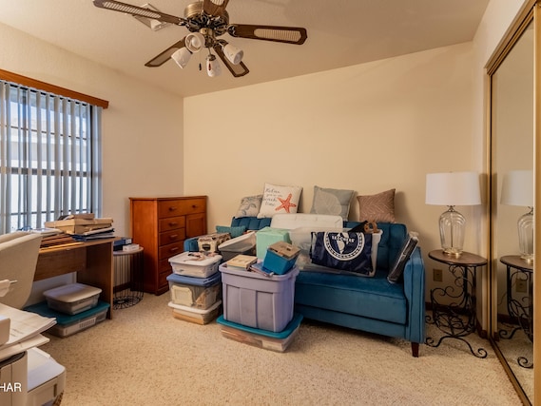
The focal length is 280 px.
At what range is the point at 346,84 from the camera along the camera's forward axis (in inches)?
123

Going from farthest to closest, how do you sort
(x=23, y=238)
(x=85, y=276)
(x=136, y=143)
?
(x=136, y=143) > (x=85, y=276) > (x=23, y=238)

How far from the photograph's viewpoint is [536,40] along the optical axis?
4.69 ft

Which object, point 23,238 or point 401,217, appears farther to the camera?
point 401,217

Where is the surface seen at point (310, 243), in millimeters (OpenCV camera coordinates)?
(347, 360, 2492)

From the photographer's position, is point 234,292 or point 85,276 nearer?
point 234,292

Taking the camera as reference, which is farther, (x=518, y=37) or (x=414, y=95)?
(x=414, y=95)

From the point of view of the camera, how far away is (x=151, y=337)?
2168 mm

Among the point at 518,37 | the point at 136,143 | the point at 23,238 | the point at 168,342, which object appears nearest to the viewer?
the point at 23,238

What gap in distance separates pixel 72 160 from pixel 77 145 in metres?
0.17

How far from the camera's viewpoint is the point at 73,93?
2561mm

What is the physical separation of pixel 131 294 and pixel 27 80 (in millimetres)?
2277

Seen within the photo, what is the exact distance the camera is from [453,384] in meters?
1.73

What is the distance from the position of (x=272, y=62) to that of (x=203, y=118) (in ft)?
4.53

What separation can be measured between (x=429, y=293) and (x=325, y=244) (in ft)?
4.32

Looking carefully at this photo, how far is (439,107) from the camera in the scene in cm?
278

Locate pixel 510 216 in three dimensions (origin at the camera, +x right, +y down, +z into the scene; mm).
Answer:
(1507, 83, 1841)

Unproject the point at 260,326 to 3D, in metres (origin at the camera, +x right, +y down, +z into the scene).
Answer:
(-0.08, 0.90, 2.04)

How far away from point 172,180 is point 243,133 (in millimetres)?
1194

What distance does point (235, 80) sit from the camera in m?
3.44

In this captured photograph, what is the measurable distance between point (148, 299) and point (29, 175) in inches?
63.5

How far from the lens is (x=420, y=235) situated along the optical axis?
287cm

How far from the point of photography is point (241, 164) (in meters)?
3.70
